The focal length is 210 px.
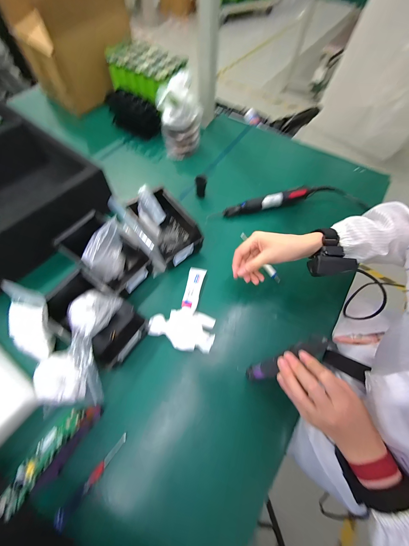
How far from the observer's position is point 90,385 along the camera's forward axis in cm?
32.1

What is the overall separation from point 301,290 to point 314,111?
0.917m

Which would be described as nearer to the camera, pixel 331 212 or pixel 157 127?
pixel 331 212

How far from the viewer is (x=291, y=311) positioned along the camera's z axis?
1.466 feet

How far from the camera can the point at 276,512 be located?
797 millimetres

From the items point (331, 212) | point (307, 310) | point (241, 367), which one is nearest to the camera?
point (241, 367)

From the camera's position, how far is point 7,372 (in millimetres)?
370

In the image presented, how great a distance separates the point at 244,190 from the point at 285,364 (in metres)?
0.608

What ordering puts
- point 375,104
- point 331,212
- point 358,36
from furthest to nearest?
point 375,104 → point 358,36 → point 331,212

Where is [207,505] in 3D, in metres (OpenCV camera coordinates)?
(0.016, 1.133, 0.974)

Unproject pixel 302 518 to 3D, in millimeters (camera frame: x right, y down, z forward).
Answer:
(381, 960, 786)

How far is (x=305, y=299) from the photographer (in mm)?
455

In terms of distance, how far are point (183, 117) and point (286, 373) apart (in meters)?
0.677

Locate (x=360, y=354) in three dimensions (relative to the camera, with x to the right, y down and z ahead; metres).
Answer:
(0.288, 0.151, 0.382)

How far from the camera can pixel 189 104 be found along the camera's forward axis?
589mm

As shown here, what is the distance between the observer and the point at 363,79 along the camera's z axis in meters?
1.489

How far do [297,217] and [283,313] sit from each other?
27.6 cm

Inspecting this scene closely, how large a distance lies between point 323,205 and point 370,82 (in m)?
1.691

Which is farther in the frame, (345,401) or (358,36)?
(358,36)

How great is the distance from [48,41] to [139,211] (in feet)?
1.998

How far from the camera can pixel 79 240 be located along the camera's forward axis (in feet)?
1.559

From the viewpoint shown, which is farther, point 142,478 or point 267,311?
point 142,478

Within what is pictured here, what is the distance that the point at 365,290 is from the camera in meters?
0.495
